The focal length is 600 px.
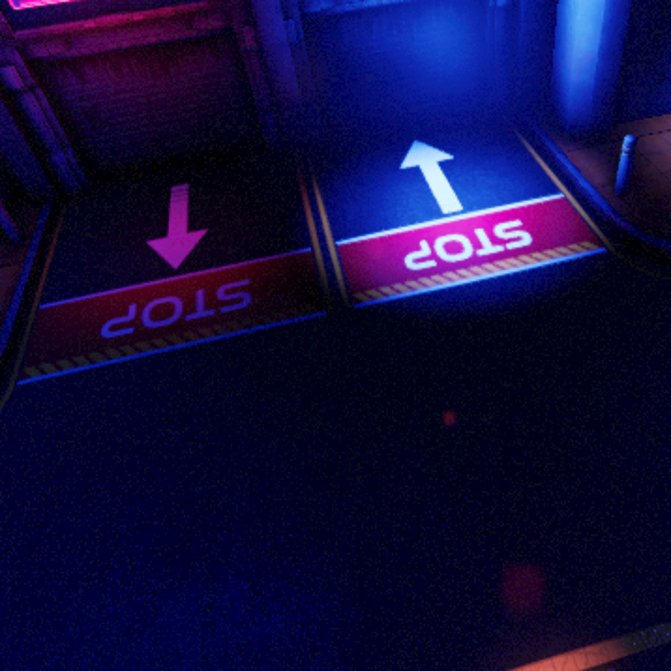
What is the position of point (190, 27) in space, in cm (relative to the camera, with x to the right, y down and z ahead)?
(-269, -592, 1213)

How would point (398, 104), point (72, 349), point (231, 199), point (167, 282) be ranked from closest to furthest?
point (72, 349) < point (167, 282) < point (231, 199) < point (398, 104)

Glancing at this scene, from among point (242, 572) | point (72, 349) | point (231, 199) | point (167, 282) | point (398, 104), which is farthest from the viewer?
point (398, 104)

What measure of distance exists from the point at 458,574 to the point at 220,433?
368cm

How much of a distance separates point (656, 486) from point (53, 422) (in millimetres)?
8027

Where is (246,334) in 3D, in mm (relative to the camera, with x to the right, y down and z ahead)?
(-1311, -7, 9606)

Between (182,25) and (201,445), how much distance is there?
8416 mm

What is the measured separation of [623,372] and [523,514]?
2.62 meters

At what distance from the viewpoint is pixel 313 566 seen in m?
6.70

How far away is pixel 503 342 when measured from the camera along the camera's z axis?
853 cm

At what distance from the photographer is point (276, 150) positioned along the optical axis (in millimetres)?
13563

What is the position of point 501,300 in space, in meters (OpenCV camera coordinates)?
(2.64, -0.54, 9.14)

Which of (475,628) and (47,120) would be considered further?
(47,120)

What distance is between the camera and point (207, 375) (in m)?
9.12

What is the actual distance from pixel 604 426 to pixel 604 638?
2.59m

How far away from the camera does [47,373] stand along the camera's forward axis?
975cm

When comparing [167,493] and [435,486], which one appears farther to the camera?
[167,493]

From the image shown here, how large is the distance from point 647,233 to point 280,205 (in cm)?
685

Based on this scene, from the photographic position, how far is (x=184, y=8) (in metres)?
11.1

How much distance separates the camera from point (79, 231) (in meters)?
12.6

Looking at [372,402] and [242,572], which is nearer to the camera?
[242,572]

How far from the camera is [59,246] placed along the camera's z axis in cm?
1228

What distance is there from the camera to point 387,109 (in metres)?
13.8
